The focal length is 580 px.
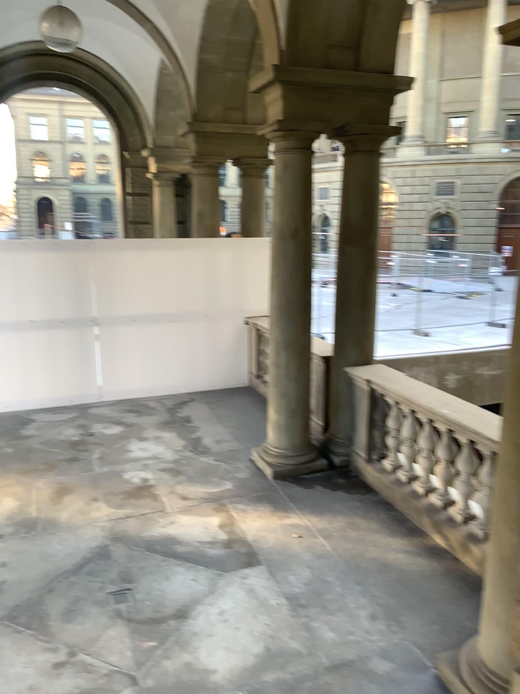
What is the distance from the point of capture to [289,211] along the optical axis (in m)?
4.99

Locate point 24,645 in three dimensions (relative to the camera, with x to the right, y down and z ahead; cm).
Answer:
(-131, 170, 322)

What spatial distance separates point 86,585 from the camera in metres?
3.76

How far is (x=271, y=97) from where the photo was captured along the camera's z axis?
4.88 meters

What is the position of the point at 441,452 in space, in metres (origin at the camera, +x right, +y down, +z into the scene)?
(1.35, 0.84, 4.28)

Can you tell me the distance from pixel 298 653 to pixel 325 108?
13.3ft

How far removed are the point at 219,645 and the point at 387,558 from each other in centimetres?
140

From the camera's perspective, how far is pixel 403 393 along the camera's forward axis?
4719 mm

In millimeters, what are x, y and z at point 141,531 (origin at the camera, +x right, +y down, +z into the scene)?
(-896, 1456, 4379)

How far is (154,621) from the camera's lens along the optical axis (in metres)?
3.44

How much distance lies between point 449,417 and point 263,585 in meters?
1.74

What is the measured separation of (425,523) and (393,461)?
2.22 feet

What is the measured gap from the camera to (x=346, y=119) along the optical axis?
4.93 metres

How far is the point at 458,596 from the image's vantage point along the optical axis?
3.63m

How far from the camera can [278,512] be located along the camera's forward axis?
4.68 meters

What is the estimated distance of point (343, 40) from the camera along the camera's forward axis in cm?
474

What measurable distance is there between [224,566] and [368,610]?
1.01 m
